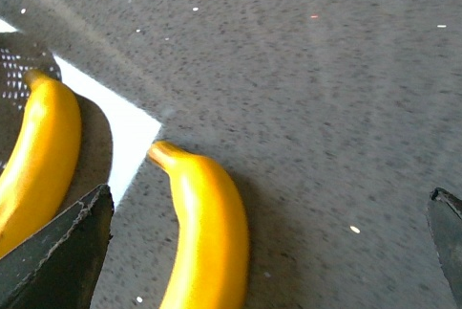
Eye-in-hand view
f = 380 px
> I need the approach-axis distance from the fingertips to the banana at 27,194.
The remaining forward travel before the fingers are even with the banana at 27,194 is 10.9 cm.
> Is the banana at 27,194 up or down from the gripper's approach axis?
To aim directly at the banana at 27,194, the end effector must shift, in its own frame, down.
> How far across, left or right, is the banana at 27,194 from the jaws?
Laterally, the banana at 27,194 lies away from the gripper tips by 14.6 cm to the left.
